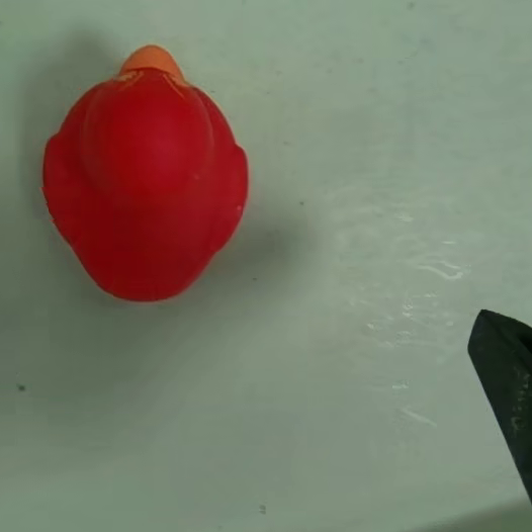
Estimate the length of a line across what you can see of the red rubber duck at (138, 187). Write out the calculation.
True size: about 4.5 cm
Opposite edges: (71, 246), (223, 115)
Size in the image = sqrt((223 - 71)^2 + (246 - 115)^2) = 201 px
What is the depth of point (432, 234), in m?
0.171
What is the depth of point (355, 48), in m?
0.157
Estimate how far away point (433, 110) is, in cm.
16.2
